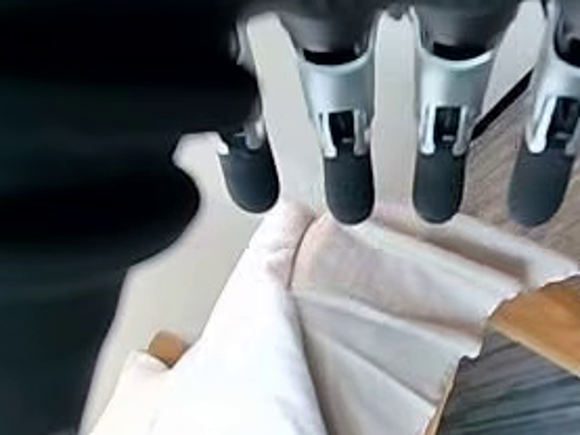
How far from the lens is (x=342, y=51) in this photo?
15.4cm

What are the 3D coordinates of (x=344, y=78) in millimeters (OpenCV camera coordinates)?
(13, -32, 161)

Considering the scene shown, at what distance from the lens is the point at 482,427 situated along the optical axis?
1.205 metres

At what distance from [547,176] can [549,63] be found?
0.031 m

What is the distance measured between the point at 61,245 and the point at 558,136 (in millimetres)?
118

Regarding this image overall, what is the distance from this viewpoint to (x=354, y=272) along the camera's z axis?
927 millimetres

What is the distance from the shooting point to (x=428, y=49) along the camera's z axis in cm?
15.4

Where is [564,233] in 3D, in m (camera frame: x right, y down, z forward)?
(0.556, 0.030, 1.306)

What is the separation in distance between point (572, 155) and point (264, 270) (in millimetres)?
799

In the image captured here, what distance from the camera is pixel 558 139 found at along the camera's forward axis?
0.477 ft

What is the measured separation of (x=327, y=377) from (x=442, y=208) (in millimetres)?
714

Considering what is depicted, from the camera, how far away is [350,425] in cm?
84.2

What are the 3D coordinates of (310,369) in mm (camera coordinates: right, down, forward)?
(28, 203, 867)

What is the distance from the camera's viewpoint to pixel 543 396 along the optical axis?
1078mm

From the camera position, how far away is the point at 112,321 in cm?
6.8

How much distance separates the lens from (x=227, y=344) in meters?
0.897
